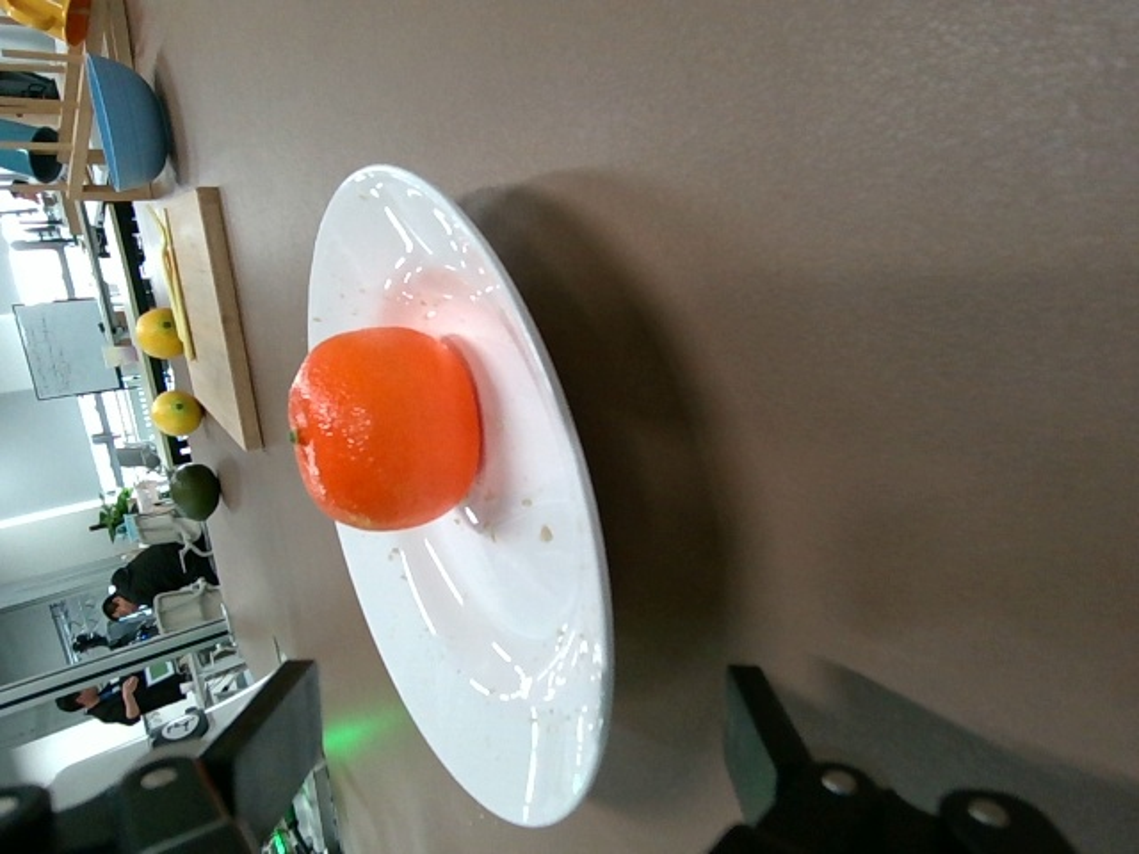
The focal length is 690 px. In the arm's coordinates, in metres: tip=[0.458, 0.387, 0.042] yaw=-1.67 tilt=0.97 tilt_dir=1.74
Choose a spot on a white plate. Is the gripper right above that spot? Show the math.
White plate: at (484, 600)
Where the gripper would land: (666, 615)
Error right in the picture ≈ -0.095 m
Error up in the picture ≈ -0.043 m (measured parallel to the ground, though from here the point appears above the landing spot)
Picture right, in the arm's axes = (cos(yaw), sin(yaw)) = (cos(-1.67), sin(-1.67)) = (-0.099, -0.995)
Picture up, in the arm's axes = (-sin(yaw), cos(yaw)) = (0.995, -0.099)
Move = error right × picture right + error up × picture up = -0.095 × (-0.099, -0.995) + (-0.043) × (0.995, -0.099) = (-0.033, 0.099) m
Goal = tip + move = (0.458, 0.387) + (-0.033, 0.099) = (0.425, 0.486) m
Length of the move = √((-0.033)² + 0.099²) = 0.104 m
Lined up (within 0.02 m)? 0.104 ≥ 0.02, so no
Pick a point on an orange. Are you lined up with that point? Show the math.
Orange: at (385, 427)
Where the gripper would land: (666, 615)
Error right in the picture ≈ -0.086 m
Error up in the picture ≈ 0.040 m
Picture right, in the arm's axes = (cos(yaw), sin(yaw)) = (cos(-1.67), sin(-1.67)) = (-0.099, -0.995)
Picture up, in the arm's axes = (-sin(yaw), cos(yaw)) = (0.995, -0.099)
Move = error right × picture right + error up × picture up = -0.086 × (-0.099, -0.995) + 0.040 × (0.995, -0.099) = (0.048, 0.082) m
Goal = tip + move = (0.458, 0.387) + (0.048, 0.082) = (0.506, 0.469) m
Length of the move = √(0.048² + 0.082²) = 0.095 m
Lined up (within 0.02 m)? 0.095 ≥ 0.02, so no
